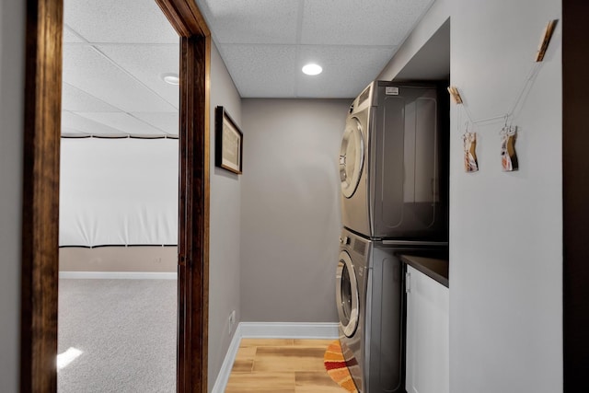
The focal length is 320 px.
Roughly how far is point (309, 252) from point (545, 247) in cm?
228

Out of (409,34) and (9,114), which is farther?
(409,34)

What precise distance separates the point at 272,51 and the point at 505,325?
1848 millimetres

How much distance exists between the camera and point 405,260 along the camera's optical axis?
179cm

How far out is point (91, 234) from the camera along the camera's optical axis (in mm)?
4395

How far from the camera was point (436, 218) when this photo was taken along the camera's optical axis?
1.95m

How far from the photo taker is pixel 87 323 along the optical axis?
119 inches

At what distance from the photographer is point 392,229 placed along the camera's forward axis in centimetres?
193

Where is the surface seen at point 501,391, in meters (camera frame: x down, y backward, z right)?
(0.58, -0.95, 0.62)

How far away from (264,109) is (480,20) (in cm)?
210

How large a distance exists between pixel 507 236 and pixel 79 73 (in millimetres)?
2670

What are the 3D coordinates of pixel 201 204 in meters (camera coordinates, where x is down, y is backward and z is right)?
(0.04, -1.65, -0.49)

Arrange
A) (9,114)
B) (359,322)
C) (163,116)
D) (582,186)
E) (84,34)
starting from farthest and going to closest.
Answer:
(163,116) > (359,322) > (84,34) > (582,186) > (9,114)

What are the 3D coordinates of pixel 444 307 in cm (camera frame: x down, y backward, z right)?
(50, -143, 68)

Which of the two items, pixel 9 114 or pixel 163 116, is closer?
pixel 9 114

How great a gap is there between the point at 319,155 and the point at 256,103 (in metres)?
0.76

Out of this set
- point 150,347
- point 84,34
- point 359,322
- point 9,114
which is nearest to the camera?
point 9,114

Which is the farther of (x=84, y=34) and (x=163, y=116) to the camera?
(x=163, y=116)

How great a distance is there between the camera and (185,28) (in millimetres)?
1548

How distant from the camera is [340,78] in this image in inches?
96.8

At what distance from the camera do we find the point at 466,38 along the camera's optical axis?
1.17m

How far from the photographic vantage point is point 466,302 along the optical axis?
1.15 metres

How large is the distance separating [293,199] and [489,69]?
82.2 inches
